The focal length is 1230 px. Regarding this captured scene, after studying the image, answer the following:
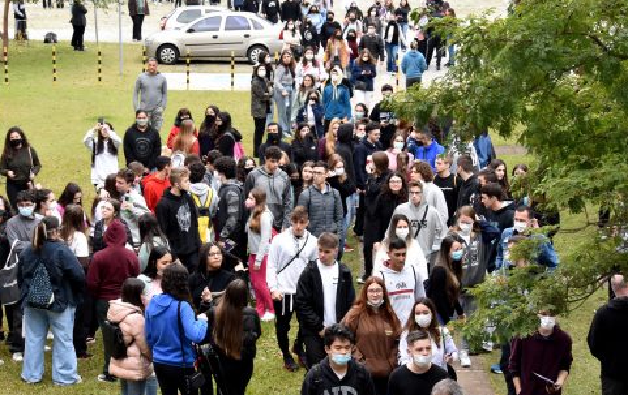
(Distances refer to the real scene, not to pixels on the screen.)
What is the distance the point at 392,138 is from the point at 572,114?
8.86 m

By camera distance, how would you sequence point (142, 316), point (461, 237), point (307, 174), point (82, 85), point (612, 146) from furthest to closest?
point (82, 85) > point (307, 174) > point (461, 237) > point (142, 316) > point (612, 146)

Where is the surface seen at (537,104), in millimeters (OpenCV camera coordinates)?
(1516, -629, 8348)

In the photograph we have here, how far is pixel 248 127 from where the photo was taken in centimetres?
2512

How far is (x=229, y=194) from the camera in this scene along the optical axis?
13.7 meters

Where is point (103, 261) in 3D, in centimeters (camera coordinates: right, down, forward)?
(-201, 61, 1173)

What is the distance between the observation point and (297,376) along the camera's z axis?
12270 mm

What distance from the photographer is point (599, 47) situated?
759 centimetres

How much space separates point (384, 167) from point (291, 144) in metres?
3.06

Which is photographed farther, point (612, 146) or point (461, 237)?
point (461, 237)

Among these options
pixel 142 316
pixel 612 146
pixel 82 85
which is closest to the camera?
pixel 612 146

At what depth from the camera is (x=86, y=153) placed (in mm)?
22748

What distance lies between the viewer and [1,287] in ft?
39.1

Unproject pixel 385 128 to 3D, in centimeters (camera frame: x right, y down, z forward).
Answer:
(107, -104, 1838)

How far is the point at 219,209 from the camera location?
1375 cm

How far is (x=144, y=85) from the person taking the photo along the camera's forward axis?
20.2 metres

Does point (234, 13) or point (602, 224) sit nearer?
point (602, 224)

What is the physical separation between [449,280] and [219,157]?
421cm

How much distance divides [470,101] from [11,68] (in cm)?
2688

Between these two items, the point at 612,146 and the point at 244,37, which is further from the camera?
the point at 244,37

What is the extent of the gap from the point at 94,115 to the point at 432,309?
18152mm

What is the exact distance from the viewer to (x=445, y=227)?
43.3 ft

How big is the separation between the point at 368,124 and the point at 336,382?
866 cm
